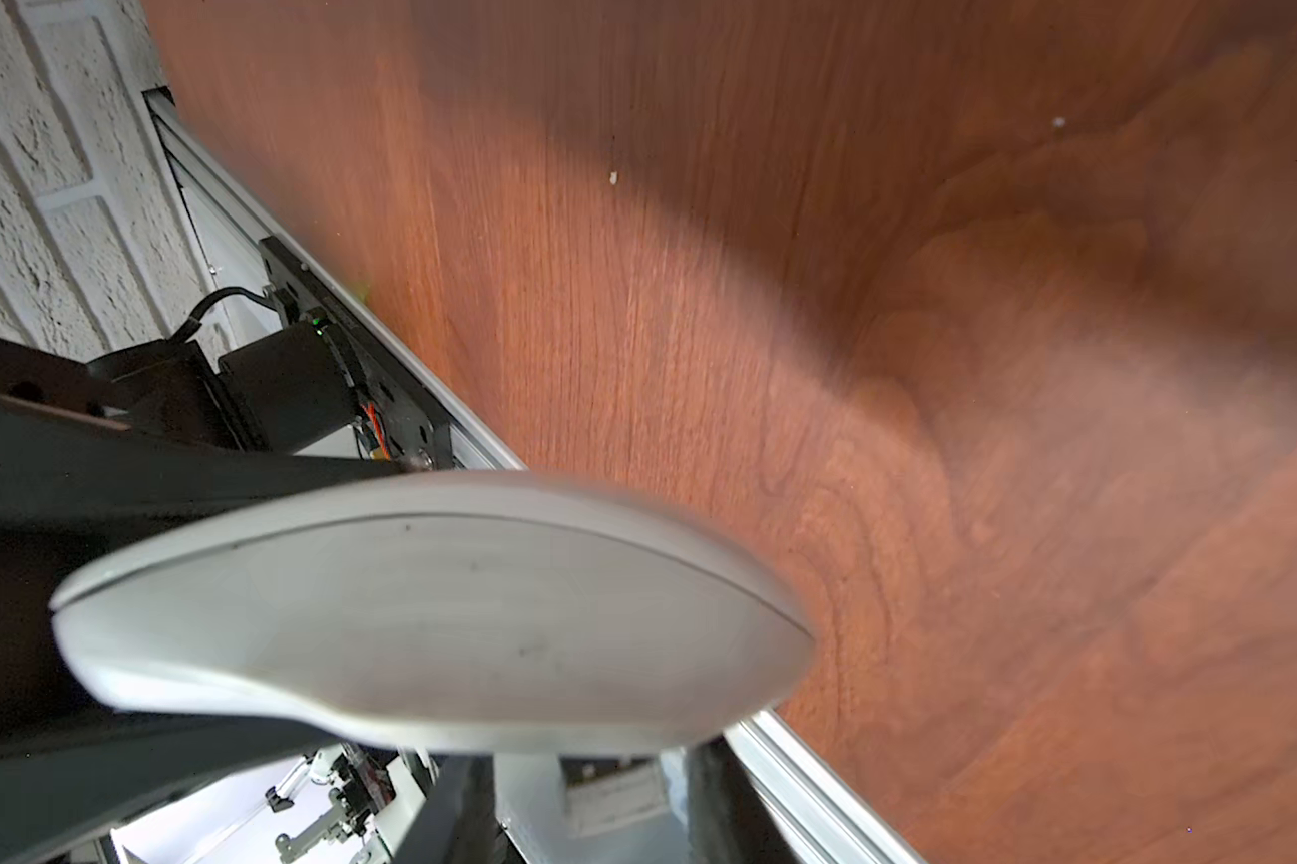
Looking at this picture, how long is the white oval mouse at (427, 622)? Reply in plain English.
I'd say 0.101 m.

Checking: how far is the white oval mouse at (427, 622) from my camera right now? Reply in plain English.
I'd say 0.081 m.

